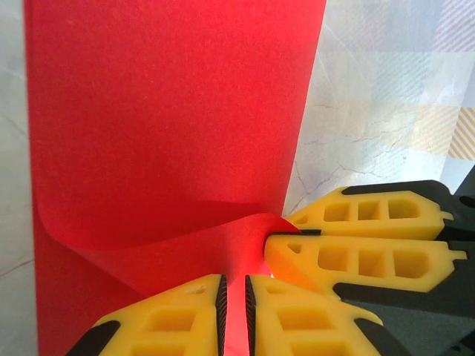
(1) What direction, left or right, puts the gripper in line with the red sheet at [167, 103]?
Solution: Left.
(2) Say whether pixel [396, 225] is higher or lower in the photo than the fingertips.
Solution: Higher.
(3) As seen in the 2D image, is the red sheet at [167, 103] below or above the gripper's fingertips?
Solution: Above.
